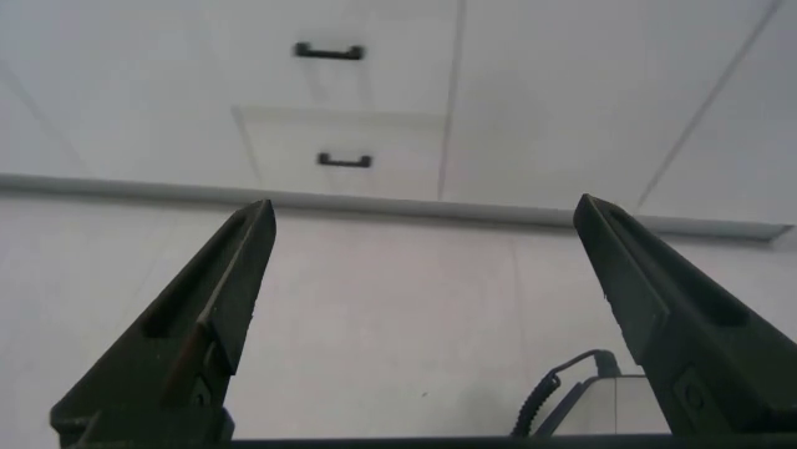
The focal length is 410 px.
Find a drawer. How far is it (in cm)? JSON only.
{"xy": [394, 81], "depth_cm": 63.3}
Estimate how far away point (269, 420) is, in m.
0.66
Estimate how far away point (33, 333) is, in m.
0.75
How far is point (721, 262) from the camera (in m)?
0.88
